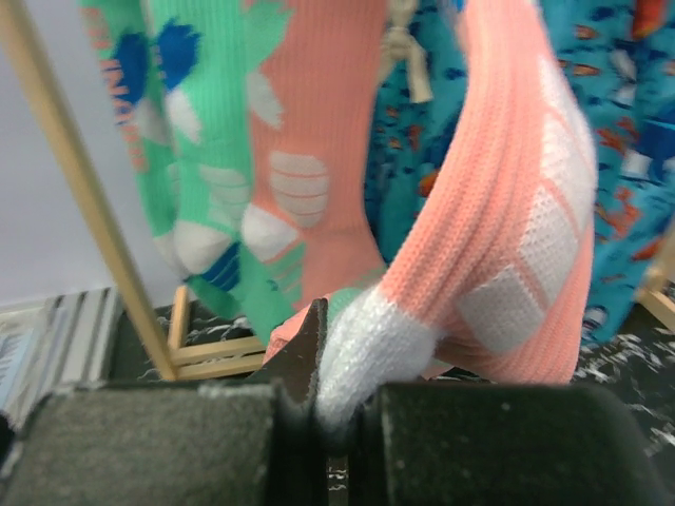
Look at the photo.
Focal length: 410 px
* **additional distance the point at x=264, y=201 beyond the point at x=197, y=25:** 56 mm
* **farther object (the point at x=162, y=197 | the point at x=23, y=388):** the point at x=23, y=388
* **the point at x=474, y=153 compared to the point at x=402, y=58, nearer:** the point at x=474, y=153
